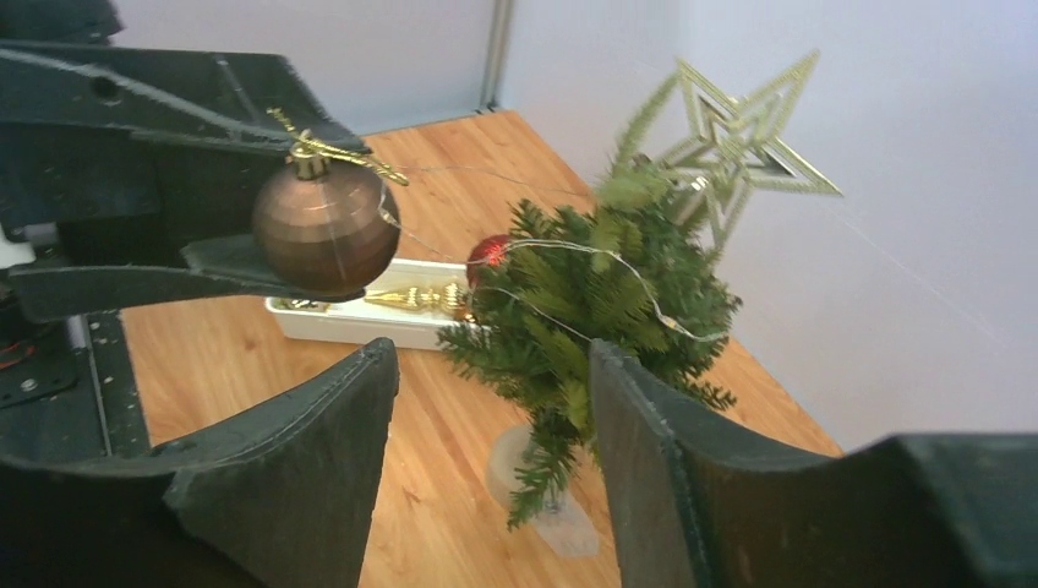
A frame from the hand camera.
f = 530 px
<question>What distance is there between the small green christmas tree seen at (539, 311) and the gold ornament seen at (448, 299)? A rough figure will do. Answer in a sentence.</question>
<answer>The straight-line distance between the small green christmas tree seen at (539, 311) and the gold ornament seen at (448, 299) is 0.37 metres.</answer>
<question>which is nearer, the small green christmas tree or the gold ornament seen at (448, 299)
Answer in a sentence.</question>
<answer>In the comparison between the small green christmas tree and the gold ornament seen at (448, 299), the closer to the camera is the small green christmas tree.</answer>
